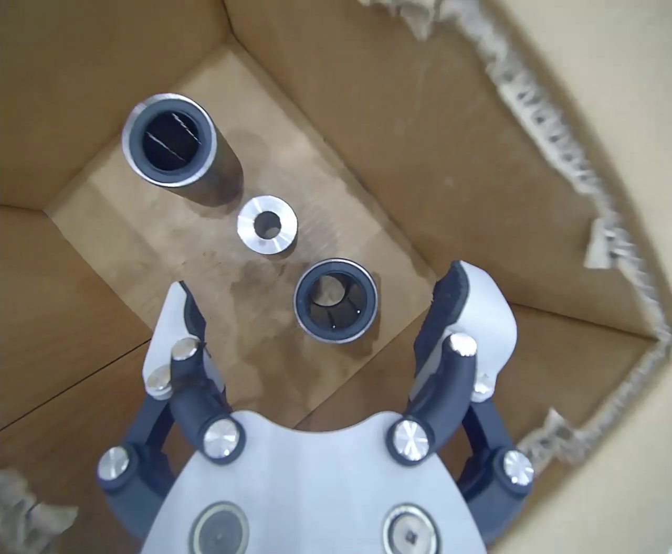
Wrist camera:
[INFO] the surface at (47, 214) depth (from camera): 193 millimetres
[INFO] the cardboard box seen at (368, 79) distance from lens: 112 millimetres
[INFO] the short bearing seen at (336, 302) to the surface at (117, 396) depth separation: 71 millimetres
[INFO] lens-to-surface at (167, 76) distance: 189 millimetres
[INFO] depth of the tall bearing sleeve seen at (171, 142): 151 millimetres
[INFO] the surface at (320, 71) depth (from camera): 138 millimetres
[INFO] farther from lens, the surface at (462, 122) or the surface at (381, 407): The surface at (381, 407)
